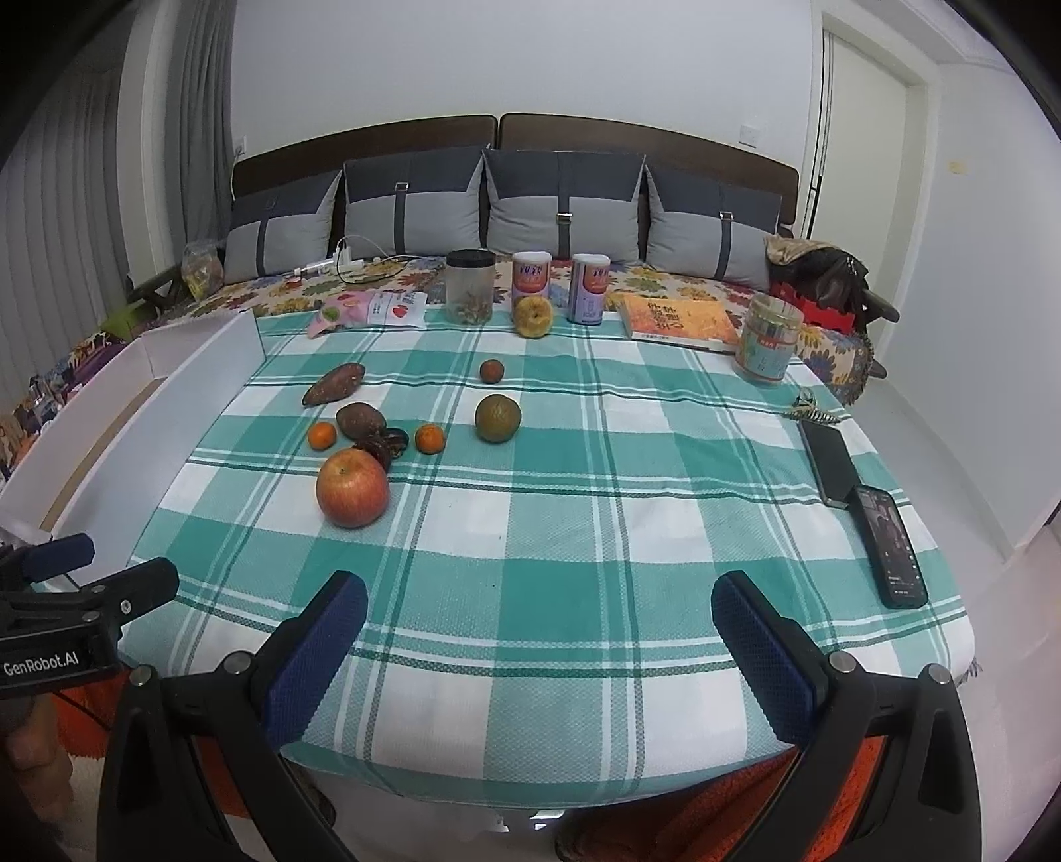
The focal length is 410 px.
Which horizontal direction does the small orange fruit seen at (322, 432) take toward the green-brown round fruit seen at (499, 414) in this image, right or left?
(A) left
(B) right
B
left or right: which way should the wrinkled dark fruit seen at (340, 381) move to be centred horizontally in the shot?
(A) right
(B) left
A
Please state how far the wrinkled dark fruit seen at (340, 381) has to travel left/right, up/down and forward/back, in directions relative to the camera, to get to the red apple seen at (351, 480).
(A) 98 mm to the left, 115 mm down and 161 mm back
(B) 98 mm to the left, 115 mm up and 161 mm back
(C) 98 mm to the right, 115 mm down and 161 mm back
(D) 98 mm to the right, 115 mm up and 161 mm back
C
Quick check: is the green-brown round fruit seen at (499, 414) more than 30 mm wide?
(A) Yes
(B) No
A
